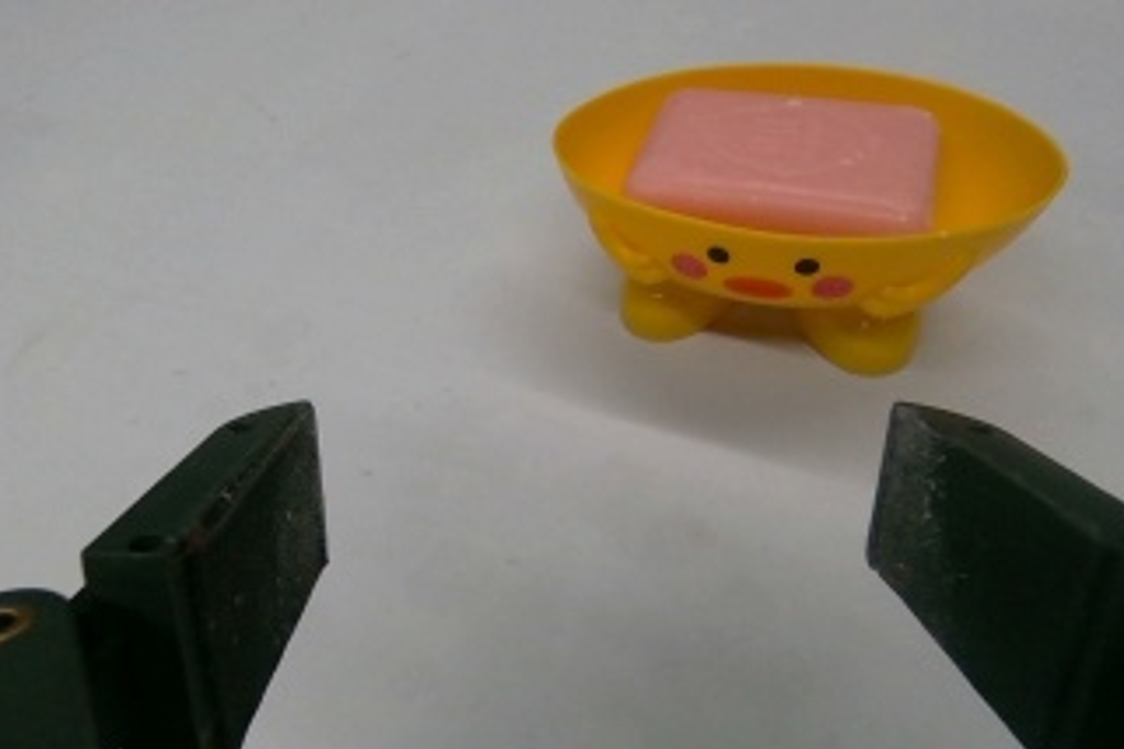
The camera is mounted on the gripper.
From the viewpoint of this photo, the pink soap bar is 0.193 meters away.
